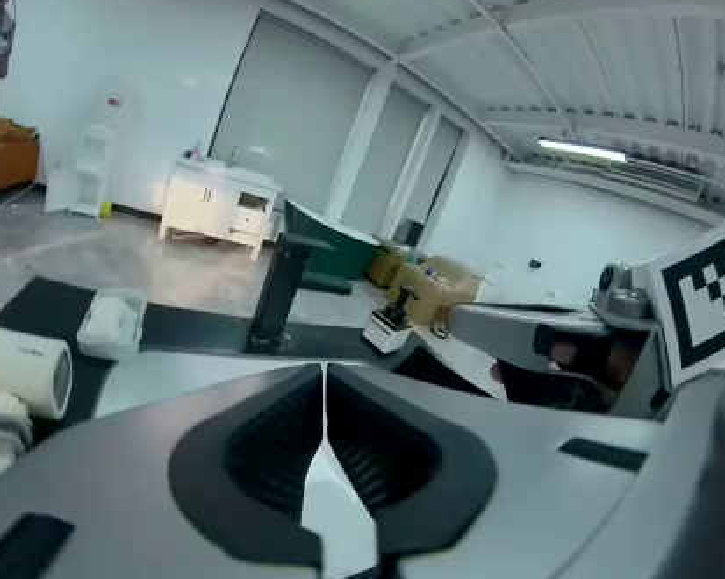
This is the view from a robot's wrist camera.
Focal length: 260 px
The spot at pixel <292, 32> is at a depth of 201 cm.
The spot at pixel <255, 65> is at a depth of 204 cm.
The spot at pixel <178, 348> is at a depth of 32 cm.
